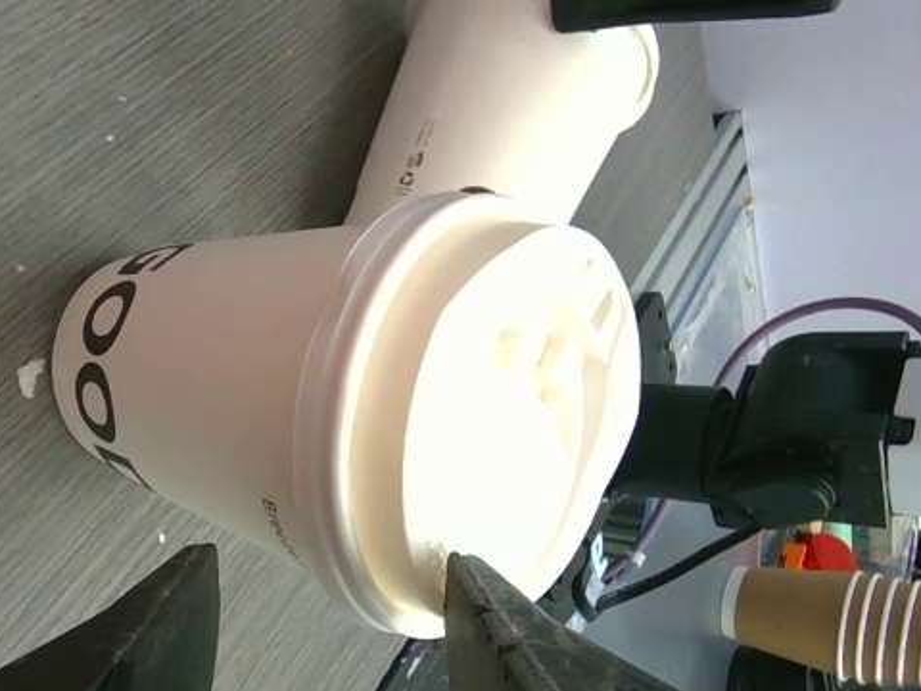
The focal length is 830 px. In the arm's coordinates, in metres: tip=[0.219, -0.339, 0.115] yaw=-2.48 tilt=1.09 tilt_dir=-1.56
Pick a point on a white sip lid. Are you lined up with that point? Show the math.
White sip lid: pixel (486, 375)
Going straight down, the gripper lands at: (327, 565)
Gap right in the picture ≈ 0.011 m
Gap up in the picture ≈ 0.035 m
Picture right, in the arm's axes = (cos(yaw), sin(yaw)) = (cos(-2.48), sin(-2.48)) = (-0.789, -0.614)
Picture up, in the arm's axes = (-sin(yaw), cos(yaw)) = (0.614, -0.789)
Move = gap right · picture right + gap up · picture up = 0.011 · (-0.789, -0.614) + 0.035 · (0.614, -0.789) = (0.013, -0.034) m
Target = tip + move = (0.219, -0.339) + (0.013, -0.034) = (0.232, -0.373) m
Length of the move = √(0.013² + (-0.034)²) = 0.036 m
Lined up (within 0.02 m)? 0.036 ≥ 0.02, so no
